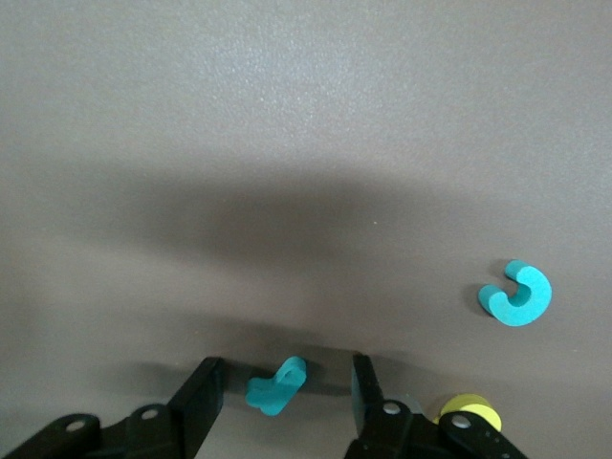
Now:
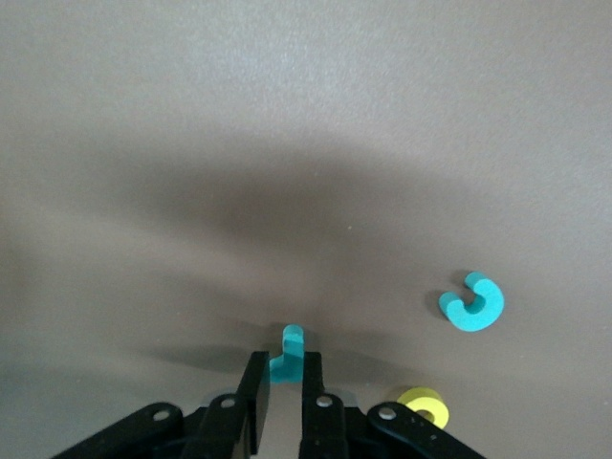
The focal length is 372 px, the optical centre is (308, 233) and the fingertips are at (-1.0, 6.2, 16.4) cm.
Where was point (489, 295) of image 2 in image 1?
[534, 285]
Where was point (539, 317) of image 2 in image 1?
[592, 306]
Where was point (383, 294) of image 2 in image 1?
[416, 292]
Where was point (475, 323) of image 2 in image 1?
[522, 317]
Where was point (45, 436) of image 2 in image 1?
out of view
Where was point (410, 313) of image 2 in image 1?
[447, 311]
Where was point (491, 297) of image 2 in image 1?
[537, 287]
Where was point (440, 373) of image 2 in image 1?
[486, 376]
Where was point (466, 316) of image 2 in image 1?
[511, 310]
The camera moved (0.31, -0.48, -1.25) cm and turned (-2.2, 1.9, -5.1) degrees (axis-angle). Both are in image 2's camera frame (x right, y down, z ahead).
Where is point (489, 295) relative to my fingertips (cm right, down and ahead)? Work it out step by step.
Same point in image 1: (534, 285)
Lens distortion: small
Corrected for the turn = (534, 285) rotated by (2.2, -1.9, 5.1) degrees = (512, 288)
Parallax in x = 512 − 489 = 23 px
Pixels from centre = 512 − 308 = 204 px
Depth = (focal length × move right − pixels from centre × move ahead) ÷ parallax = (372 × 0.31 − 204 × (-1.25)) ÷ 23 = (115.32 − (-255)) ÷ 23 = 370.32 ÷ 23 = 16.1 cm
Right of the camera = (x − centre x) × depth ÷ focal length = (489 − 308) × 16.1 ÷ 372 = 7.8 cm
Down from the camera = (y − centre y) × depth ÷ focal length = (295 − 233) × 16.1 ÷ 372 = 2.7 cm
From the fingertips = (right, down, depth) − fingertips = (7.8, 2.7, 16.1) − (-1.0, 6.2, 16.4) = (8.8, -3.5, -0.3) cm
Between the fingers? no
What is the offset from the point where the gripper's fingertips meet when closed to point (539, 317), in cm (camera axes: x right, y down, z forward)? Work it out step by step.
Same point in image 1: (592, 306)
Lens distortion: small
Corrected for the turn = (592, 306) rotated by (2.2, -1.9, 5.1) degrees = (564, 313)
Parallax in x = 564 − 539 = 25 px
Pixels from centre = 564 − 308 = 256 px
Depth = (focal length × move right − pixels from centre × move ahead) ÷ parallax = (372 × 0.31 − 256 × (-1.25)) ÷ 25 = (115.32 − (-320)) ÷ 25 = 435.32 ÷ 25 = 17.4 cm
Right of the camera = (x − centre x) × depth ÷ focal length = (539 − 308) × 17.4 ÷ 372 = 10.8 cm
Down from the camera = (y − centre y) × depth ÷ focal length = (317 − 233) × 17.4 ÷ 372 = 3.9 cm
From the fingertips = (right, down, depth) − fingertips = (10.8, 3.9, 17.4) − (-1.0, 6.2, 16.4) = (11.8, -2.3, 1.0) cm
Between the fingers? no
